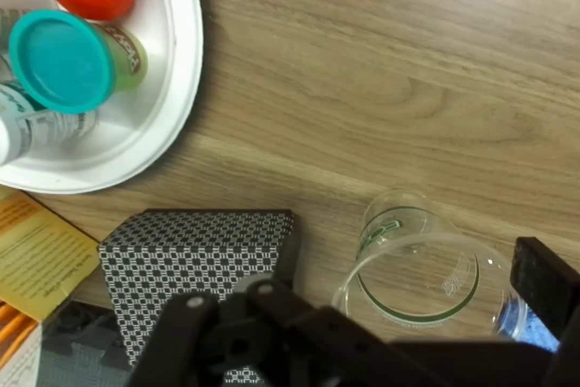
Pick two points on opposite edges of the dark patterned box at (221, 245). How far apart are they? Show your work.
Physical span ≈ 12.7 cm
Edge pixels: (112, 300), (291, 212)
Span in the image = √((291 - 112)² + (300 - 212)²) = 199 px
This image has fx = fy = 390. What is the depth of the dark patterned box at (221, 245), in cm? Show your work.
Distance from the camera = focal length · physical span / span in the image = 390 · 12.7 / 199 = 24.9 cm
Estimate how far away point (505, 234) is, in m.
0.296
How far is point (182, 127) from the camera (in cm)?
26.9
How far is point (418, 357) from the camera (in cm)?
8.8
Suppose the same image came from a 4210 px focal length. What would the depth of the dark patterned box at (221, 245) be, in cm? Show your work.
Distance from the camera = focal length · physical span / span in the image = 4210 · 12.7 / 199 = 268.7 cm
